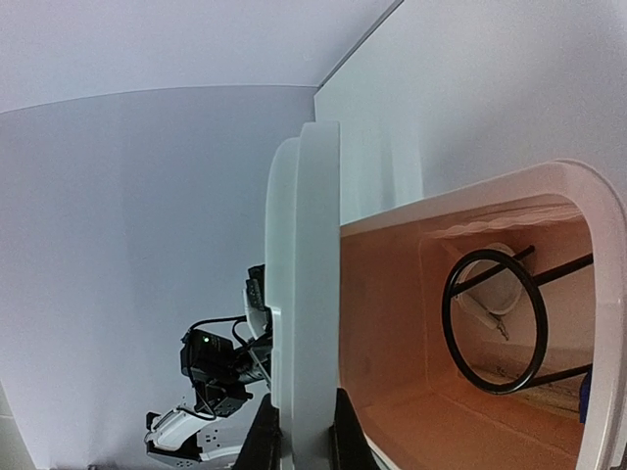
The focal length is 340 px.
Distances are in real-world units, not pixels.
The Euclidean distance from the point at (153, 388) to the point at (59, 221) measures 478 mm.
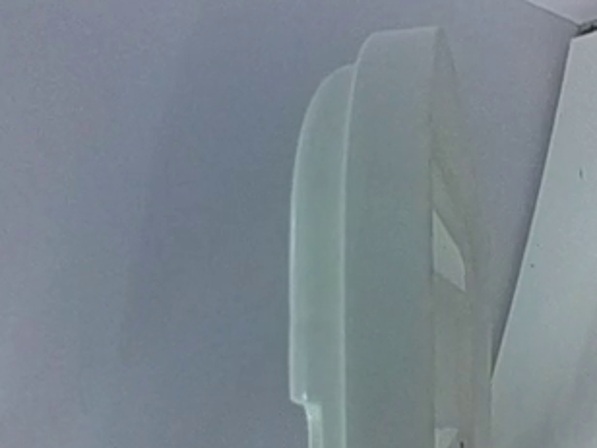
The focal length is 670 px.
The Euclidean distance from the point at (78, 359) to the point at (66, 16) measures 406 mm.
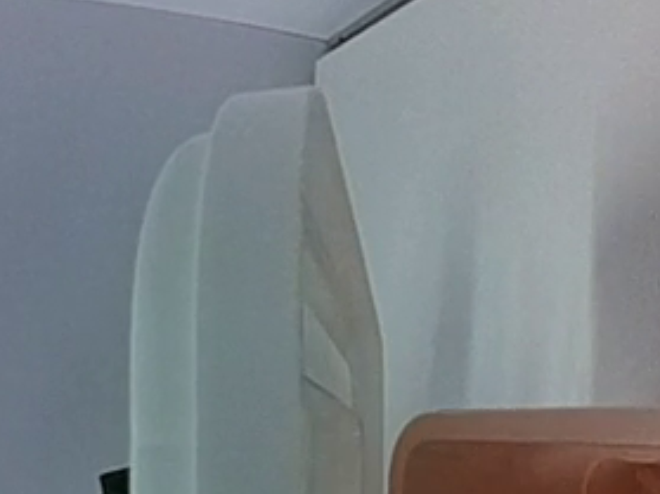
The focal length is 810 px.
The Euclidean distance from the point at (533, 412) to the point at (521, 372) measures 233 mm.
